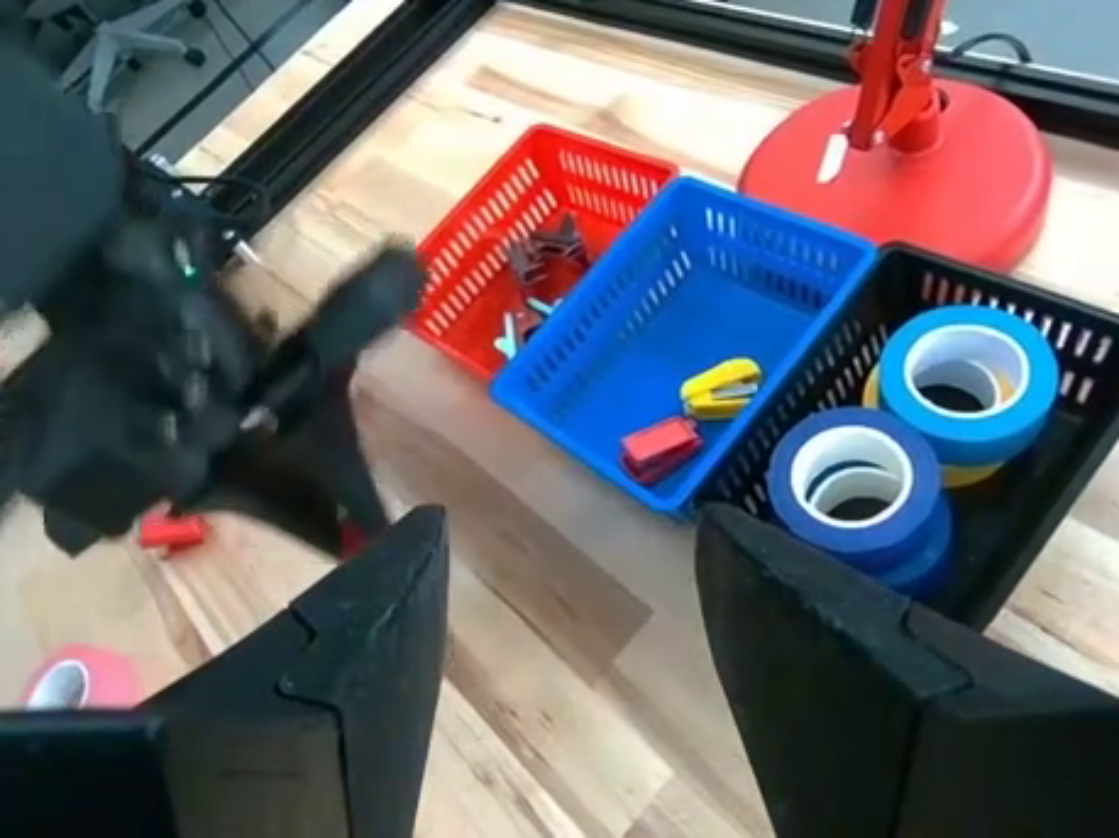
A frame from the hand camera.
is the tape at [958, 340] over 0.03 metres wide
Yes

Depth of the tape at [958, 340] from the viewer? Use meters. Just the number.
0.316

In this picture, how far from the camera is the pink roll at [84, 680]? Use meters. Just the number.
0.449

